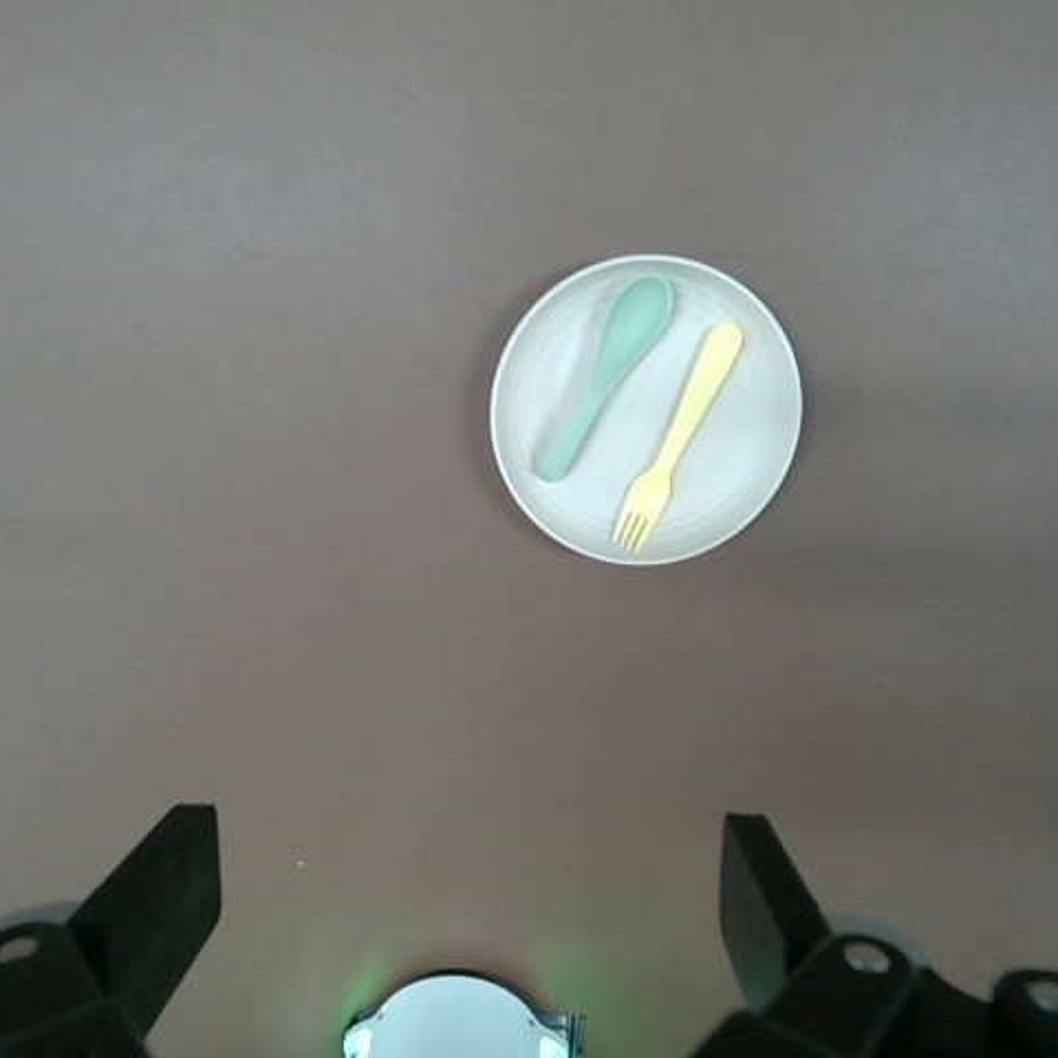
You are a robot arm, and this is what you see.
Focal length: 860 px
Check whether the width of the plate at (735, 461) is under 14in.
yes
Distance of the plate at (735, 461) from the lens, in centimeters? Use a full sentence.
From the viewpoint of this photo, the plate at (735, 461) is 57.5cm away.
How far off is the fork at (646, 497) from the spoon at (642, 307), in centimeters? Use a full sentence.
The distance separating the spoon at (642, 307) and the fork at (646, 497) is roughly 12.5cm.
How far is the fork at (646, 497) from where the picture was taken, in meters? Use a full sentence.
The z-distance from the camera to the fork at (646, 497) is 0.577m.
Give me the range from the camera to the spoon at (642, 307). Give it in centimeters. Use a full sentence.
The camera sees the spoon at (642, 307) at a depth of 53.5cm.
